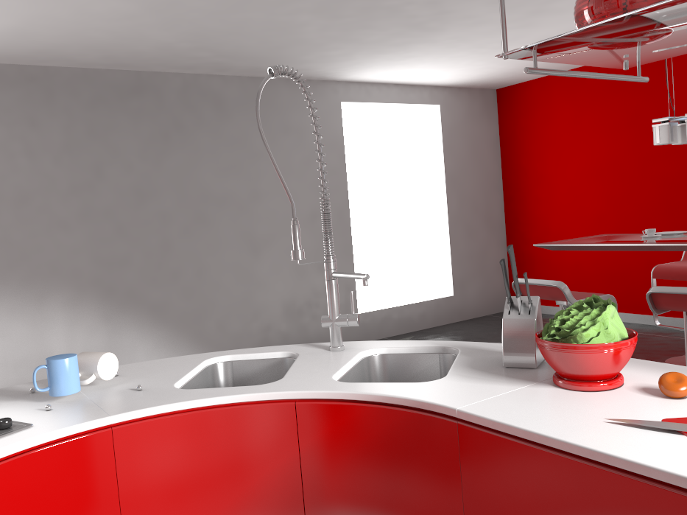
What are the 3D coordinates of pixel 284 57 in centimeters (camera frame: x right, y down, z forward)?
(-47, -161, 525)

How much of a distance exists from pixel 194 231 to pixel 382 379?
12.4 feet

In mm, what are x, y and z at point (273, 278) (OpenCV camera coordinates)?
(-642, 189, 5998)

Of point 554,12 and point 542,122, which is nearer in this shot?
point 554,12

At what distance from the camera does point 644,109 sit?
241 inches

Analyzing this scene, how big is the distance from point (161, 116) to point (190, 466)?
423cm

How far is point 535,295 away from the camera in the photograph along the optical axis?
3.79 meters

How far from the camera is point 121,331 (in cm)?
525

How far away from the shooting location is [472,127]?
7375 millimetres

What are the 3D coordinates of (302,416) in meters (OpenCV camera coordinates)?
(-0.11, 0.41, 1.69)

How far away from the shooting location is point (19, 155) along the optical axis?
482 cm

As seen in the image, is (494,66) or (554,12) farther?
(494,66)

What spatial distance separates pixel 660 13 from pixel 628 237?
354cm

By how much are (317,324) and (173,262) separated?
154 centimetres

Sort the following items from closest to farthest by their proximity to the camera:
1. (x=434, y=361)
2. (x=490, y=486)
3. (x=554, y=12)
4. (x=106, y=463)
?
1. (x=490, y=486)
2. (x=106, y=463)
3. (x=434, y=361)
4. (x=554, y=12)

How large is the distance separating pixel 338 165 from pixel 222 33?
2.18 meters

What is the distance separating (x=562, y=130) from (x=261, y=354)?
5.62 meters

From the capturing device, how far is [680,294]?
9.91 ft

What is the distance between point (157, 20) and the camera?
13.2ft

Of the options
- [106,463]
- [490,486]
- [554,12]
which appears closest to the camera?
[490,486]

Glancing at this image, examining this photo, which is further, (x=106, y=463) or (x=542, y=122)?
(x=542, y=122)

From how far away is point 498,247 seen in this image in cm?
764

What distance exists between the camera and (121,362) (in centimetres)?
525
